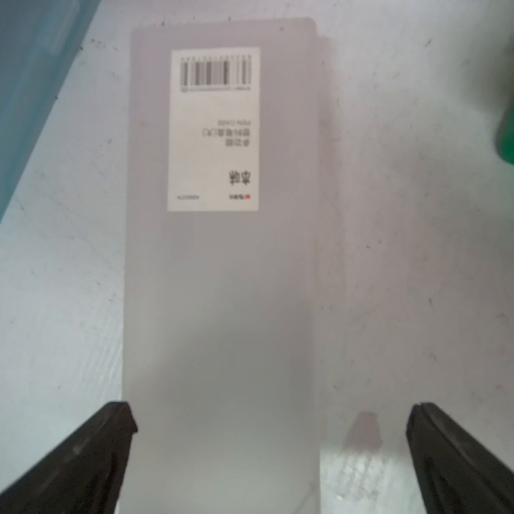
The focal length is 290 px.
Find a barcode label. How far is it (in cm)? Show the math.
Pixel: (208, 73)
Endpoints: (180, 74), (252, 71)
Span in pixels = sqrt((252 - 180)^2 + (74 - 71)^2) = 72 px
True span ≈ 2.8 cm
Depth = focal length * true span / span in pixels = 290 * 2.8 / 72 = 11.3 cm
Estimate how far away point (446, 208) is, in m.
0.120
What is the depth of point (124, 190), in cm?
12.6
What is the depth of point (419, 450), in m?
0.087
